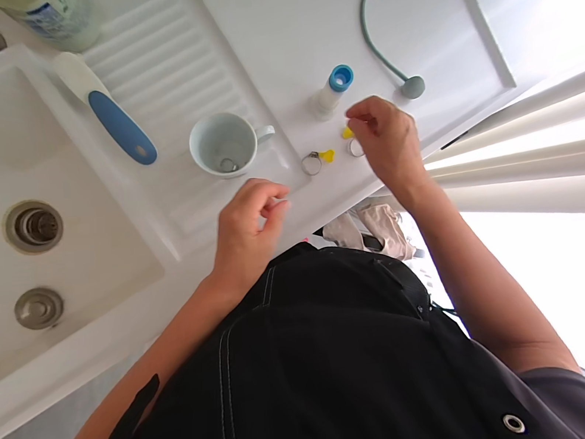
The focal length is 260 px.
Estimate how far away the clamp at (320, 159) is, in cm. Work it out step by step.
Edge pixels: (304, 172), (332, 149)
Real size across the view ≈ 5.9 cm
Apparent size = √((332 − 304)² + (172 − 149)²) = 36 px
Depth = focal length × real size ÷ apparent size = 260 × 5.9 ÷ 36 = 42.6 cm
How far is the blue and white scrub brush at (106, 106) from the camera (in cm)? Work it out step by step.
Edge pixels: (59, 54), (151, 164)
Real size across the view ≈ 20.3 cm
Apparent size = √((151 − 59)² + (164 − 54)²) = 143 px
Depth = focal length × real size ÷ apparent size = 260 × 20.3 ÷ 143 = 36.9 cm
